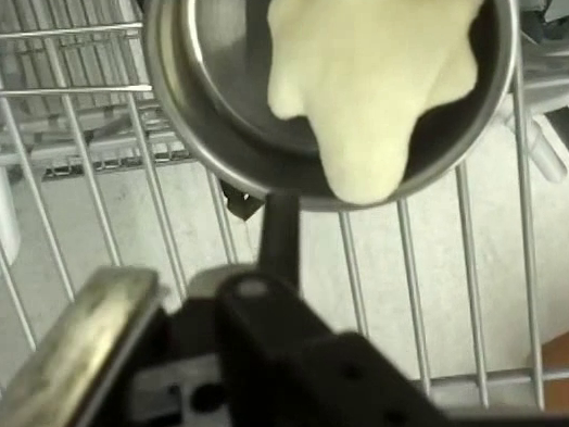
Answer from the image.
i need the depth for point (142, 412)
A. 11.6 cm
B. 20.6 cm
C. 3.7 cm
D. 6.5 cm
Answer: A
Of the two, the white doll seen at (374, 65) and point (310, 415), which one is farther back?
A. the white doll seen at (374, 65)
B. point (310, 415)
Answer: A
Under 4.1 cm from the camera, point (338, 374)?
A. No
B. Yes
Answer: A
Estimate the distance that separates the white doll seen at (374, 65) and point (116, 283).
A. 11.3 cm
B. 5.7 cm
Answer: A
